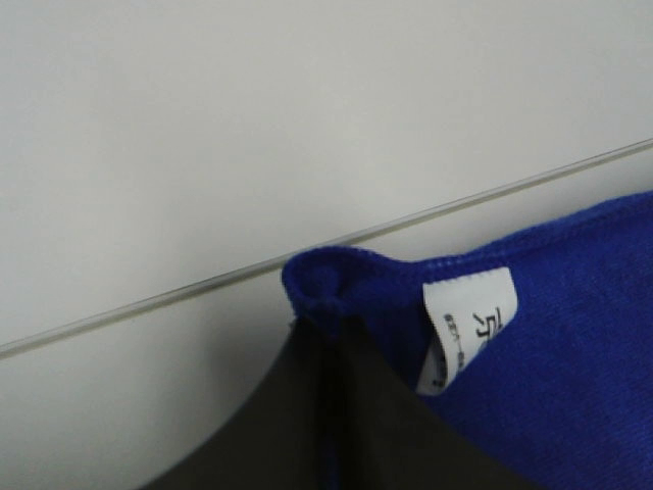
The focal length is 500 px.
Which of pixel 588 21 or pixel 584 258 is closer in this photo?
pixel 584 258

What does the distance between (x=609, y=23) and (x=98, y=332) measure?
25.4 centimetres

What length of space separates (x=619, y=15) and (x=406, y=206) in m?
0.158

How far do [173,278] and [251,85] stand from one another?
0.289 ft

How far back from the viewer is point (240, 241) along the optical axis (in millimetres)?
171

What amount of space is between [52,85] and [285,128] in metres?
0.092

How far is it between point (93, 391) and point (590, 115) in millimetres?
209

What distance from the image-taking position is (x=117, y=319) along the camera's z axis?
155 mm

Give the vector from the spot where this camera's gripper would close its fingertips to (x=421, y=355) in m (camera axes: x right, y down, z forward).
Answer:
(0.027, 0.005, 0.020)

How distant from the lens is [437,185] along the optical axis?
0.617ft

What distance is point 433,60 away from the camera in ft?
0.724

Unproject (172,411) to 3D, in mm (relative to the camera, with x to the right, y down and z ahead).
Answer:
(-43, 53, 143)

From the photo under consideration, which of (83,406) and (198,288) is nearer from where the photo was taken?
(83,406)

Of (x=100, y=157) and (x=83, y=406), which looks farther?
(x=100, y=157)

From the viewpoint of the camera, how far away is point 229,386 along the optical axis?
0.147m

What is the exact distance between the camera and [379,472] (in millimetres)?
61

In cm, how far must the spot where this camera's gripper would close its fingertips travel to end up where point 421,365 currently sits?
3.5

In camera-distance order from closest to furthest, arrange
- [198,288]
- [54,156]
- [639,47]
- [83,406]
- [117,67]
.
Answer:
1. [83,406]
2. [198,288]
3. [54,156]
4. [117,67]
5. [639,47]

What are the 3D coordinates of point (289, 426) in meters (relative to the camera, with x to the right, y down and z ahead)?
(-0.005, 0.030, 0.074)

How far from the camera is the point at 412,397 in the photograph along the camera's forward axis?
0.083 meters

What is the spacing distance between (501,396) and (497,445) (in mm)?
13

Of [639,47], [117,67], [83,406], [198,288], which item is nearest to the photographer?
[83,406]

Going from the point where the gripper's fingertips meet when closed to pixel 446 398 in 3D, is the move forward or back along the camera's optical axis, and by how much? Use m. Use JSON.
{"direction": "forward", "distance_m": 0.025}

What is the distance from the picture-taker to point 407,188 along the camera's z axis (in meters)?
0.186

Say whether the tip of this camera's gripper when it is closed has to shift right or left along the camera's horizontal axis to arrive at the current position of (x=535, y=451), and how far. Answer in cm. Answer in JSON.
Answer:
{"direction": "right", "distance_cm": 5.9}

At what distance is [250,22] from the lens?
0.224 m

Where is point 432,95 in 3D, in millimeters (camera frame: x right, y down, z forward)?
(45, -53, 210)
